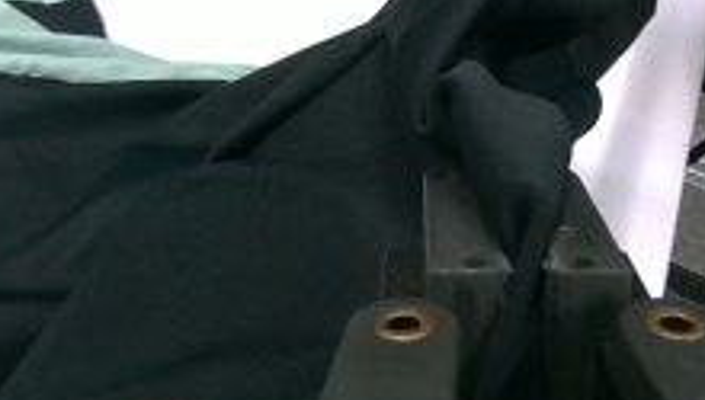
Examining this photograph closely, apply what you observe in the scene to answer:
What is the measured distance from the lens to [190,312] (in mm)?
211

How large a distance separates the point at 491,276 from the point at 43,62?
0.911 feet

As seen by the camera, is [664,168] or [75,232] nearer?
[75,232]

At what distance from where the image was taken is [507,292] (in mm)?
81

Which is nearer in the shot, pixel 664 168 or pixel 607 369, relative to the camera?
pixel 607 369

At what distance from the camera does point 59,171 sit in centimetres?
27.9

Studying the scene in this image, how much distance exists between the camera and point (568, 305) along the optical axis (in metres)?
0.077

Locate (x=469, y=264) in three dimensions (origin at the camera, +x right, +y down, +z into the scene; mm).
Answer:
(14, 8, 82)

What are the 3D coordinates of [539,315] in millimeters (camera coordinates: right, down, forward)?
(22, 14, 81)

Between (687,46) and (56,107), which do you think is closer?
(56,107)

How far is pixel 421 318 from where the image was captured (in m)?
0.073

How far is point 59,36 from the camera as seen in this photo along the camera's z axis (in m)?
0.319

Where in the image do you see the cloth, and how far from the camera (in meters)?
[498,123], 0.100 meters

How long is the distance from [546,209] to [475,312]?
1.7cm

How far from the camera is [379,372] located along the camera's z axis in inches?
2.57

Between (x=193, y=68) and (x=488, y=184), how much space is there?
257mm

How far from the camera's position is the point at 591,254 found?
3.15 inches

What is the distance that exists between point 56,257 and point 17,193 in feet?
0.127
